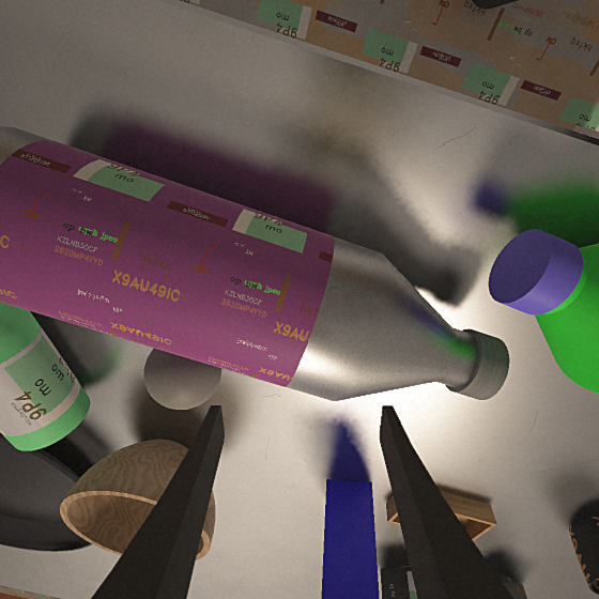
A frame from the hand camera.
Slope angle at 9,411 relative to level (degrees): 23 degrees
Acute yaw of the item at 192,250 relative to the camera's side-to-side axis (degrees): 18 degrees
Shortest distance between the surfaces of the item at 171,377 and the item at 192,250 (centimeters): 2.2 centimeters
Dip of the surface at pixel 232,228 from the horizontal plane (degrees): 72 degrees
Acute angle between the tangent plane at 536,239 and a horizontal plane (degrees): 90 degrees
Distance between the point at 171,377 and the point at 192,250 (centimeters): 9.1 centimeters
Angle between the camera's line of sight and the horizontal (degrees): 55 degrees
